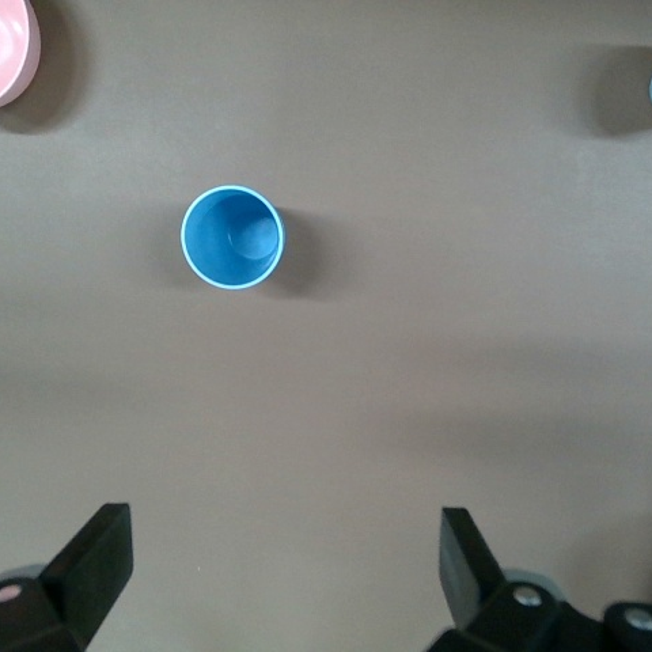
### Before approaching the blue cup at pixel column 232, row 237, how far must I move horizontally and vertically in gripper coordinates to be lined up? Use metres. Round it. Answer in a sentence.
It's 0.07 metres to the left and 0.11 metres up in the gripper's frame.

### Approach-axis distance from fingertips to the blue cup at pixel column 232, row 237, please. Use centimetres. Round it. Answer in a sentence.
Moving straight along its axis, the tool tip reaches the level of the blue cup at pixel column 232, row 237 after 35 centimetres.

